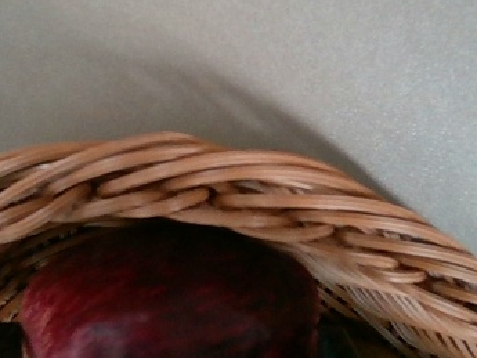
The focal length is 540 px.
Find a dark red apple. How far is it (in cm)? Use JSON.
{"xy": [170, 351], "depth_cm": 12.3}
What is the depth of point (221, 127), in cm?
17.8
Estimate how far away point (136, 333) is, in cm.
12.3
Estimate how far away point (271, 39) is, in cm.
16.9
